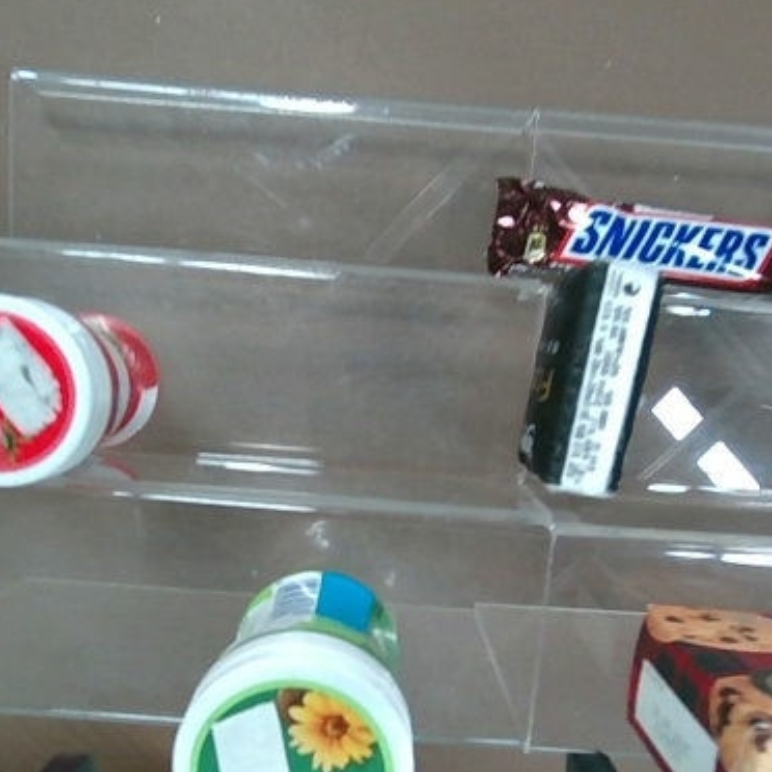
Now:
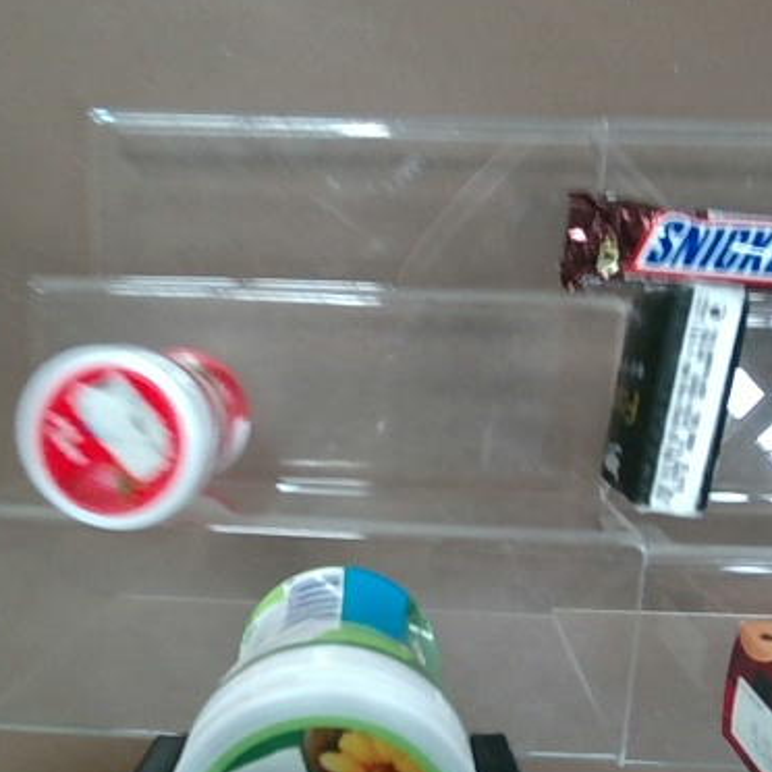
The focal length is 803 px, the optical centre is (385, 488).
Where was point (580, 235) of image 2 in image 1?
[508, 222]
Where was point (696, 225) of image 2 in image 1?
[622, 216]
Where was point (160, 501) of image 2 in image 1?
[46, 457]
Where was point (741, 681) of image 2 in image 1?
[646, 664]
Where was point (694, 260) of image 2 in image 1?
[619, 251]
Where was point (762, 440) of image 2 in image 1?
[679, 436]
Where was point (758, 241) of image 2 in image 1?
[682, 235]
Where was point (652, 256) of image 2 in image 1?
[578, 245]
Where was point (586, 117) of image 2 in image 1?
[519, 106]
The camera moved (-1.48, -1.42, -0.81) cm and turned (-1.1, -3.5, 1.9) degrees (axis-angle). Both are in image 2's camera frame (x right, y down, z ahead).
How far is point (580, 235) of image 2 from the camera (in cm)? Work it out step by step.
Match in image 1: (508, 222)
Lens distortion: small
With the camera's turn undone = (508, 222) rotated by (1.1, 3.5, -1.9) degrees = (550, 197)
Parallax in y = 197 − 235 = -38 px
Pixels from centre = 197 − 488 = -291 px
Depth = (focal length × move down − pixels from centre × move ahead) ÷ parallax = (803 × (-1.42) − (-291) × (-0.81)) ÷ (-38) = (-1140.26 − 235.71) ÷ (-38) = -1375.97 ÷ (-38) = 36.2 cm
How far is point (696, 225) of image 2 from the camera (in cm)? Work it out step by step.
Match in image 1: (622, 216)
Lens distortion: small
With the camera's turn undone = (622, 216) rotated by (1.1, 3.5, -1.9) degrees = (668, 184)
Parallax in y = 184 − 225 = -41 px
Pixels from centre = 184 − 488 = -304 px
Depth = (focal length × move down − pixels from centre × move ahead) ÷ parallax = (803 × (-1.42) − (-304) × (-0.81)) ÷ (-41) = (-1140.26 − 246.24) ÷ (-41) = -1386.5 ÷ (-41) = 33.8 cm
